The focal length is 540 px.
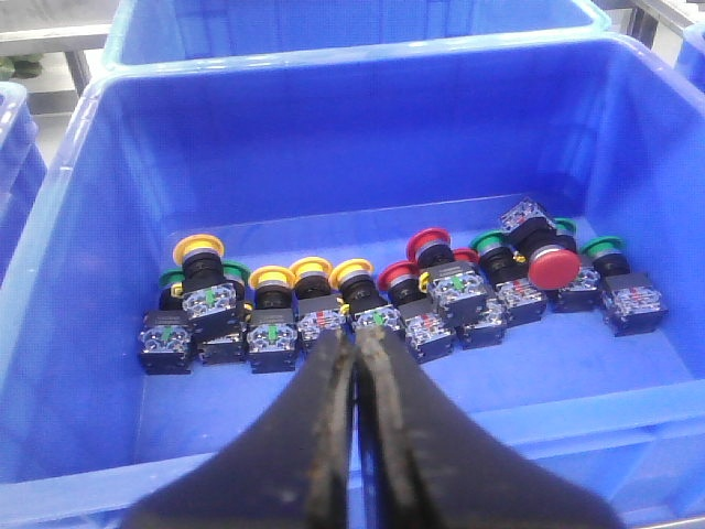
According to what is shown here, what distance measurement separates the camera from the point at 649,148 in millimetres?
414

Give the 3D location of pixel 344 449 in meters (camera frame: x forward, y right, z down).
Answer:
(0.089, -0.001, 0.034)

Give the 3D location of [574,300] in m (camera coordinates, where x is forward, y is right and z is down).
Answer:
(0.428, 0.174, 0.047)

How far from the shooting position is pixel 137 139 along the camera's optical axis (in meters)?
0.432

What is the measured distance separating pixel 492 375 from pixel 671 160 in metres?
0.201

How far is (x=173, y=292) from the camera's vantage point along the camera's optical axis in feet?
1.302

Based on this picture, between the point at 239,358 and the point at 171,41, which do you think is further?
the point at 171,41

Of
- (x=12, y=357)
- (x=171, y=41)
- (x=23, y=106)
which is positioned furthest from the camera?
(x=171, y=41)

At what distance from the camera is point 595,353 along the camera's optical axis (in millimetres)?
413

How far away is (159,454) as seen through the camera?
0.365 m

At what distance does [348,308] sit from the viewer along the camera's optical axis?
416mm

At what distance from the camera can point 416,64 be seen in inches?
16.87

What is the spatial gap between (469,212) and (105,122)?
328 millimetres

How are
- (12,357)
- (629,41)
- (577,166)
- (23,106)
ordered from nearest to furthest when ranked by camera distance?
(12,357) → (23,106) → (629,41) → (577,166)

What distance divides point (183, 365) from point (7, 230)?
14.5 centimetres

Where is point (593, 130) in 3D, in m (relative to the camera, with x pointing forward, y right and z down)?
(0.481, 0.212, -0.097)

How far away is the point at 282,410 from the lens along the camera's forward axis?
8.0 centimetres

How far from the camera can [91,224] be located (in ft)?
1.122

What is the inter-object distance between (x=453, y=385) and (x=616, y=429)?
19.6 centimetres

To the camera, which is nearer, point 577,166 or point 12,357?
point 12,357

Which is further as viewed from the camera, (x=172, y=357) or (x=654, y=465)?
(x=172, y=357)

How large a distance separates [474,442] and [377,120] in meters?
0.409

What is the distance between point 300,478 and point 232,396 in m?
0.353
